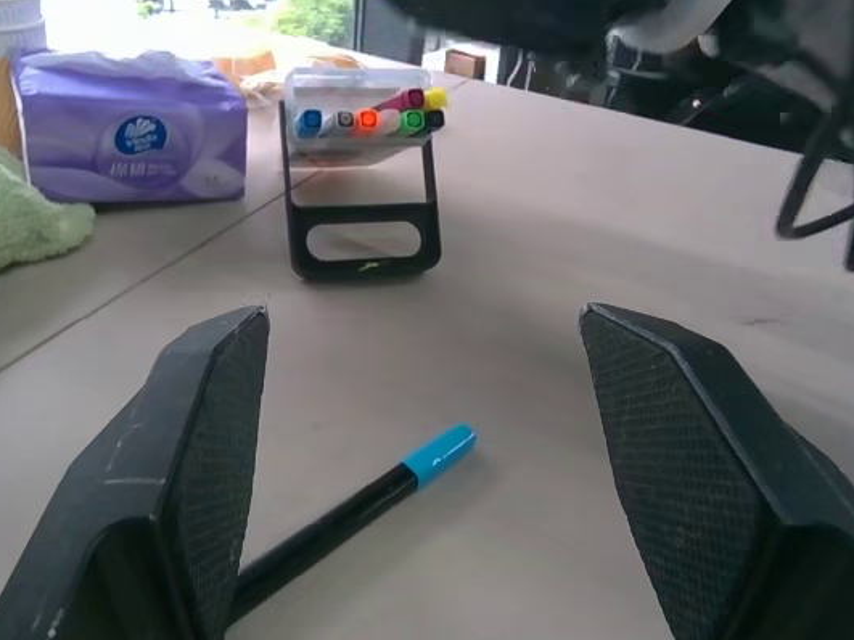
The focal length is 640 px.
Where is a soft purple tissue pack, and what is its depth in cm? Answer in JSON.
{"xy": [145, 127], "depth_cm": 33.7}
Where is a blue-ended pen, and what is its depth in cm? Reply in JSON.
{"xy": [320, 537], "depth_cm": 19.2}
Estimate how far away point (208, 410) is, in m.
0.071
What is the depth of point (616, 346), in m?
0.091
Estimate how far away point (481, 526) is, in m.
0.207
